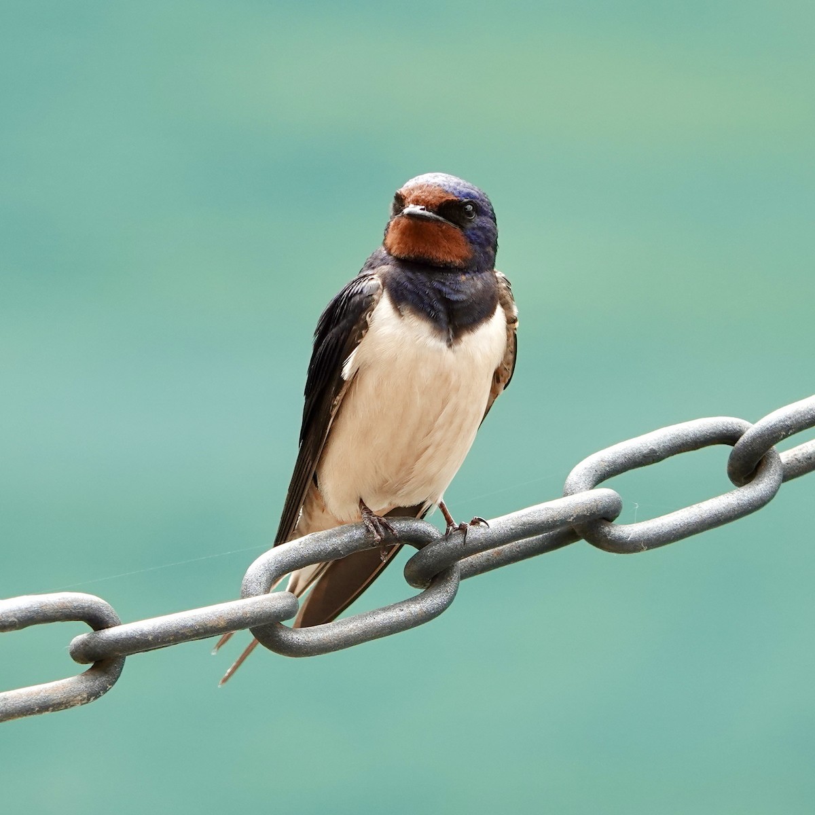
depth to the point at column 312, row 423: 55.2 cm.
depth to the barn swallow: 52.4 cm.
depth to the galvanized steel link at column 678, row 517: 39.6 cm.
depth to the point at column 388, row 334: 52.2 cm.
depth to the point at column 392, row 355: 52.2 cm.
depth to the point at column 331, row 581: 52.1 cm.
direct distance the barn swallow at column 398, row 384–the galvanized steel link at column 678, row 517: 14.3 cm.
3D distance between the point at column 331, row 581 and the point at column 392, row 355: 6.3 cm.
